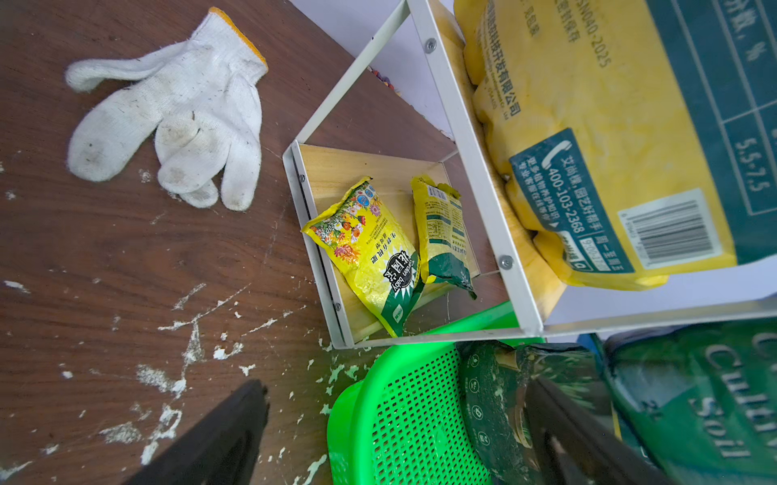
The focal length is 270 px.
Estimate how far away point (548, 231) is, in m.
0.151
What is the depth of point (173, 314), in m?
0.199
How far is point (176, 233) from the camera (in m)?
0.214
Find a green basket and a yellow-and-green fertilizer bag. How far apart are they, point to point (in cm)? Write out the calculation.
Green basket: at (398, 438), depth ~ 29.2 cm
Yellow-and-green fertilizer bag: at (357, 231), depth ~ 26.7 cm
Offset across the image ~ 21.1 cm
Depth offset = 29.2 - 26.7 = 2.5 cm
Straight-line distance = sqrt(offset across the image**2 + depth offset**2) = sqrt(21.1**2 + 2.5**2) = 21.2 cm
